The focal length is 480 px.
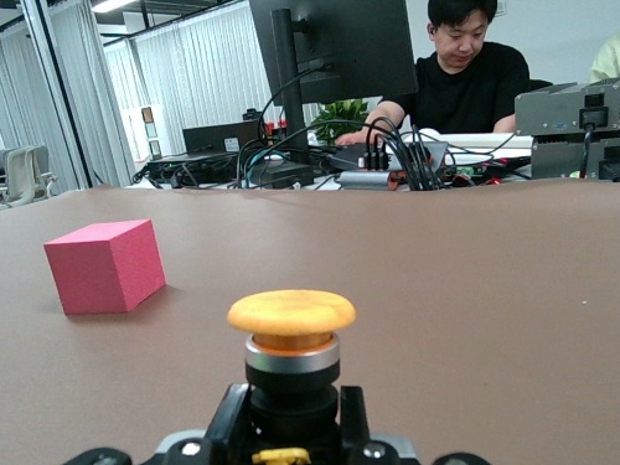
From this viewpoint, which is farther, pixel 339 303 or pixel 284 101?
pixel 284 101

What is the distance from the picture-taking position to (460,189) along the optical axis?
2.057 ft

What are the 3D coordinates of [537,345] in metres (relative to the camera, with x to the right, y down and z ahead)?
(0.120, 0.059, 0.246)

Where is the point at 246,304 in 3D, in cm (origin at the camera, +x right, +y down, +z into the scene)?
(-1.9, 2.1, 14.2)

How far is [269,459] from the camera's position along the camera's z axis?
0.125 metres

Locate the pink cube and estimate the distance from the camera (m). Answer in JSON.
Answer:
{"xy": [106, 265], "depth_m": 0.362}

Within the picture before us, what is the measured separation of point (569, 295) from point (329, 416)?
22.5 cm

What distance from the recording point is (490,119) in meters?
1.300

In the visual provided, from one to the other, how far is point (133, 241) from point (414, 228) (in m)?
0.267

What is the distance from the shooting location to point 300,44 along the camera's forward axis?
103.5 centimetres

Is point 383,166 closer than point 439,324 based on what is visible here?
No

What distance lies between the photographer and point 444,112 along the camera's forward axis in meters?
1.334

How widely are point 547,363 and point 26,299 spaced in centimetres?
43.1

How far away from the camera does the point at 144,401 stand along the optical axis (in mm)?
250

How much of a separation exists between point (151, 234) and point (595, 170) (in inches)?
20.43

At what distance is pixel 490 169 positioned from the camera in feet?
2.276

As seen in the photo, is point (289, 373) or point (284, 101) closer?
point (289, 373)

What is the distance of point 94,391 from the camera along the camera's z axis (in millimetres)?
266
